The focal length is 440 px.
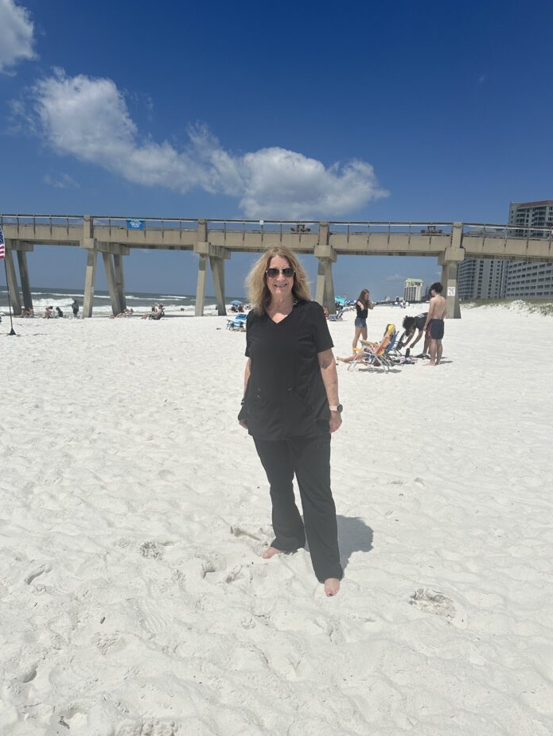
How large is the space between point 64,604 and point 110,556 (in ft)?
1.54

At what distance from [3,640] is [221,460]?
8.63 ft

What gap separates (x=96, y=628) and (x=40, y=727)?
524 millimetres

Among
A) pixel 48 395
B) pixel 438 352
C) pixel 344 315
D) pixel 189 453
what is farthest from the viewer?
pixel 344 315

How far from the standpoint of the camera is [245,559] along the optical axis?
283cm

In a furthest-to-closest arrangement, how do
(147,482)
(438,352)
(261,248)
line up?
(261,248)
(438,352)
(147,482)

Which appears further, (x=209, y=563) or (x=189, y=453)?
(x=189, y=453)

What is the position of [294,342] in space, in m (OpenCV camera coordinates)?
(0.09, -0.14, 2.37)

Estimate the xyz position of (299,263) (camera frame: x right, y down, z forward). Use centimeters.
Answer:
(13, -60, 252)

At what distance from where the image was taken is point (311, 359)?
2.43 meters

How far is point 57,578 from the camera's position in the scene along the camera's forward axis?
99.5 inches

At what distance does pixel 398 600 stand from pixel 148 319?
28.4 metres

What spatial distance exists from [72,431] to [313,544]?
3762 mm

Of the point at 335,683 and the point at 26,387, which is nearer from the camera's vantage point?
the point at 335,683

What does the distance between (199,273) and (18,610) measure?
2945cm

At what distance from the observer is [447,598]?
248 cm

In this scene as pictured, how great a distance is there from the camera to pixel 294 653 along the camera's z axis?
207cm

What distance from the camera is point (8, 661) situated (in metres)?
1.93

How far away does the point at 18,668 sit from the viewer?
1.89m

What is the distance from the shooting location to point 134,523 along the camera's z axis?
10.5ft

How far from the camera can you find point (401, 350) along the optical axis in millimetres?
14604

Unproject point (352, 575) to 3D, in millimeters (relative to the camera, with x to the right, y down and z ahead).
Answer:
(469, 1291, 2704)

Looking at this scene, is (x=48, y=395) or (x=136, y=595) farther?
(x=48, y=395)
